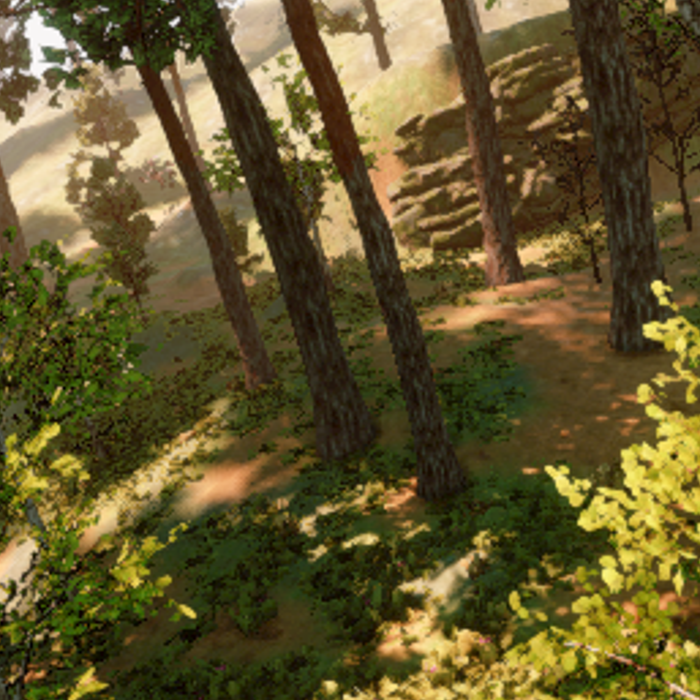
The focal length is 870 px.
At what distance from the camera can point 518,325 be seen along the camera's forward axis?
22437 millimetres

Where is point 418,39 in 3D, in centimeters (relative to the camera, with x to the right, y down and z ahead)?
(484, -2177, 6127)

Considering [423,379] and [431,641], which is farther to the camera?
[423,379]

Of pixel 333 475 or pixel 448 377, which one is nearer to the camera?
pixel 333 475

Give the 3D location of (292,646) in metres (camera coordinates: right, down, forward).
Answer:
(-0.84, 4.42, 12.96)

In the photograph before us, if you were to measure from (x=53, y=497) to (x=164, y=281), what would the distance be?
63.9ft

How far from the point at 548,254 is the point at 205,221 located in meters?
13.6

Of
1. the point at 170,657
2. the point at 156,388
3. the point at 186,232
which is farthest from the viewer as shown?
the point at 186,232

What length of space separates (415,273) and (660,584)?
20.7 meters

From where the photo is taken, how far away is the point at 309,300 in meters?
17.4

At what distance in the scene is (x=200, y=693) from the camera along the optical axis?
12515 millimetres

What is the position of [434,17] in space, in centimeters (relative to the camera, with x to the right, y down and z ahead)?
(607, -2362, 6210)

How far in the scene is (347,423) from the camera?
18041 mm

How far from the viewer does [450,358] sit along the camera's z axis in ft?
69.0

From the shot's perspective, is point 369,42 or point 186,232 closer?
point 186,232

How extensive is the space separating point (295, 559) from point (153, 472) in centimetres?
693

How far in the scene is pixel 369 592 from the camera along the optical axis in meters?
13.0

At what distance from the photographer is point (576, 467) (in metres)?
15.6

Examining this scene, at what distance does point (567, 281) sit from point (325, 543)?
1439 cm

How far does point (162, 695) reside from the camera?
12.8m

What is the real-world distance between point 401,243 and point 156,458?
1886cm

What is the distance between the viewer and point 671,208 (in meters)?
30.2

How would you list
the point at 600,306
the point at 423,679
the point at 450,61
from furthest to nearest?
the point at 450,61 > the point at 600,306 > the point at 423,679
